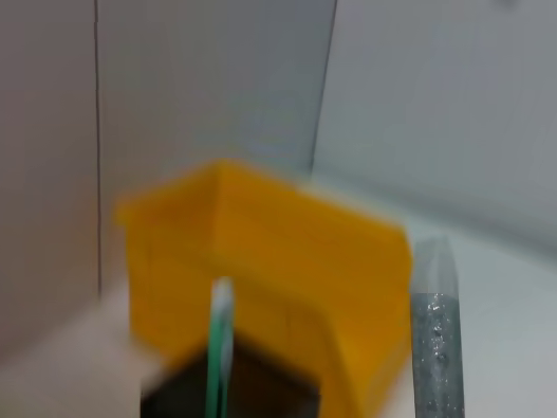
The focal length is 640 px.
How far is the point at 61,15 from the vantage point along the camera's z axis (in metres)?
0.446

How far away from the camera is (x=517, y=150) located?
0.764 meters

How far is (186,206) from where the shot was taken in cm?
55.5

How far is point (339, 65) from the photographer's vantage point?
834mm

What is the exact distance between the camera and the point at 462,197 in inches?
32.27

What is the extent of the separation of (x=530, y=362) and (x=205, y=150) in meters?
0.362

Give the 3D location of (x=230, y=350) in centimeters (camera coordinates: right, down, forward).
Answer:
(-2.8, 8.4, 38.0)

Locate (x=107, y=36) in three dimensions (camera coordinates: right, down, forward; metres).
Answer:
(-0.128, -0.129, 0.487)

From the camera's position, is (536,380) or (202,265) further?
(536,380)

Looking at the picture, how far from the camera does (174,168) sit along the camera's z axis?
2.026 feet

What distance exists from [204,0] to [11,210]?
247 mm

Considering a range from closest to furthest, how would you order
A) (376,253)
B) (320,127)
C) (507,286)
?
1. (376,253)
2. (507,286)
3. (320,127)

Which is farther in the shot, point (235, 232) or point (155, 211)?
point (235, 232)

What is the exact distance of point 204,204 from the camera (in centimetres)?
57.8

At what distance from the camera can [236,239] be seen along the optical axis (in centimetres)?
60.2

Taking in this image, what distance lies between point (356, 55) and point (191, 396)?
56.1cm

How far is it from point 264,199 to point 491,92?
34.4 centimetres

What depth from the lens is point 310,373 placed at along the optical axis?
1.454ft

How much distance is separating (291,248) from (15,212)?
0.229 m

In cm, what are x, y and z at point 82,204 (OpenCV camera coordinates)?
(-15.8, -0.3, 52.6)

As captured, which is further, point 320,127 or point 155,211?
point 320,127

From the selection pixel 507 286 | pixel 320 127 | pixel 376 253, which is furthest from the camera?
pixel 320 127

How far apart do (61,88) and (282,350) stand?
0.244 m
